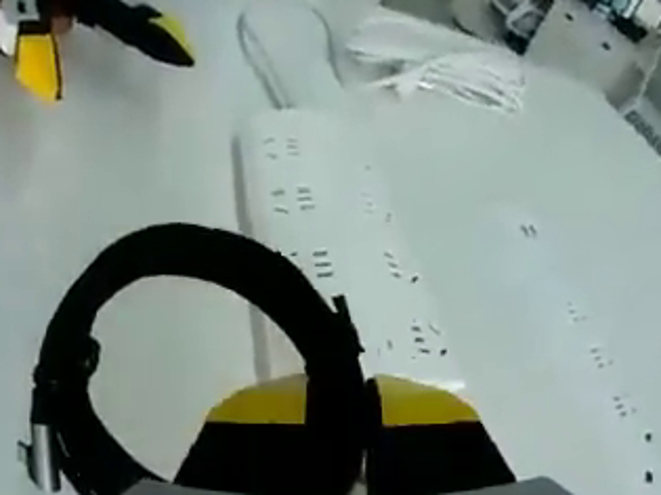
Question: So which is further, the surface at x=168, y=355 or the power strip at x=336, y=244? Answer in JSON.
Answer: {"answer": "power strip at x=336, y=244"}

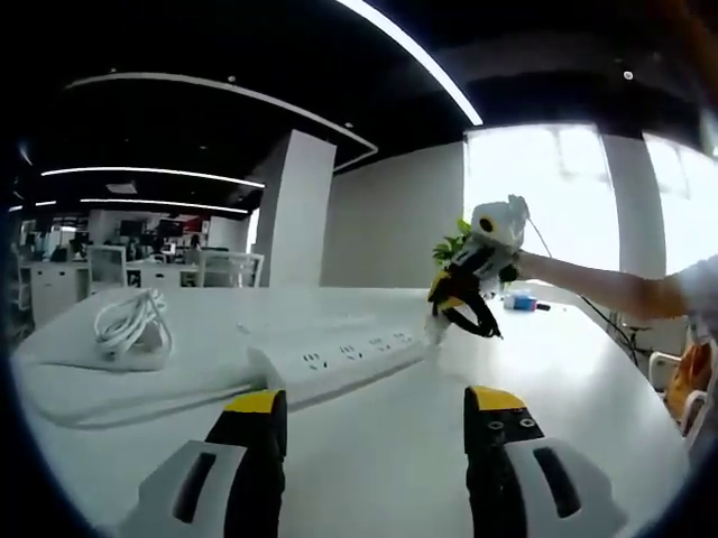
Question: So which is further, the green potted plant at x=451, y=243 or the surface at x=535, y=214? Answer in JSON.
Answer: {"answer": "surface at x=535, y=214"}

